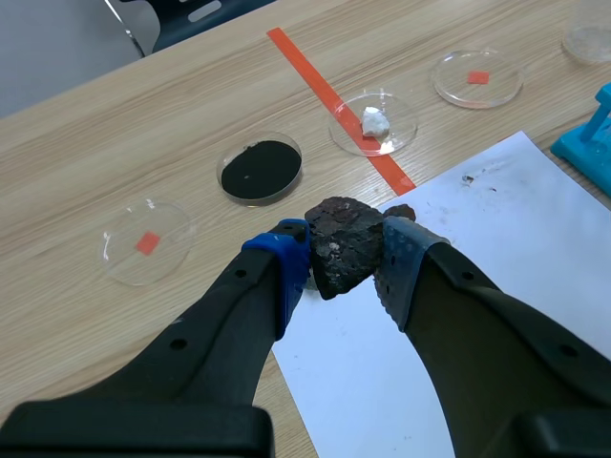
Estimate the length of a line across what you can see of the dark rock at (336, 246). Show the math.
Physical size ≈ 2.3 cm
Endpoints: (311, 250), (382, 241)
Apparent size = √((382 − 311)² + (250 − 241)²) = 72 px
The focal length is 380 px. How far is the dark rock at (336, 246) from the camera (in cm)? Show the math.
Depth = focal length × physical size / apparent size = 380 × 2.3 / 72 = 12.1 cm
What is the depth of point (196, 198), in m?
0.382
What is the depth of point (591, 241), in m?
0.298
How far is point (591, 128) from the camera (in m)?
0.319
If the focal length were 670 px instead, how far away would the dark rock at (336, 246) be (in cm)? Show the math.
Depth = focal length × physical size / apparent size = 670 × 2.3 / 72 = 21.4 cm
